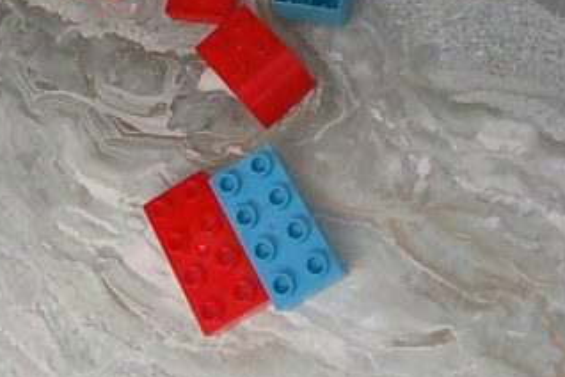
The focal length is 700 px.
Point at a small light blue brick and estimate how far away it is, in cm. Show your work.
Pixel: (290, 255)
Opposite edges: (236, 162), (313, 294)
Apparent size = √((313 − 236)² + (294 − 162)²) = 153 px
Physical size ≈ 6.4 cm
Distance from the camera = focal length × physical size / apparent size = 700 × 6.4 / 153 = 29.3 cm
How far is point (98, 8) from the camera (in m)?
0.365
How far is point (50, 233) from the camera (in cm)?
33.6
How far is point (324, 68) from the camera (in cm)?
32.6
